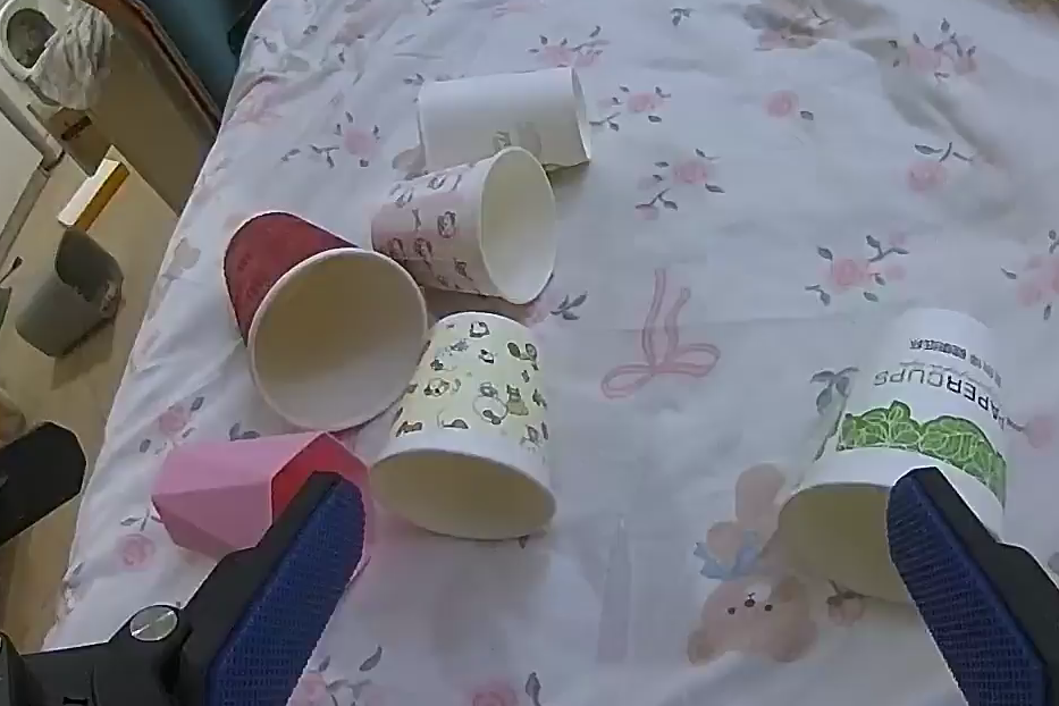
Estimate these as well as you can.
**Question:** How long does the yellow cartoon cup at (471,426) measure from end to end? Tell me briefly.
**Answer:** It measures roughly 8.9 centimetres.

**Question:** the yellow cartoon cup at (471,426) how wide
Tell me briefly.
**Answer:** It measures about 5.8 centimetres.

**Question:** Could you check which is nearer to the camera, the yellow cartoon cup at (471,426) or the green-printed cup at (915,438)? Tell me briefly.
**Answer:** The green-printed cup is closer to the camera.

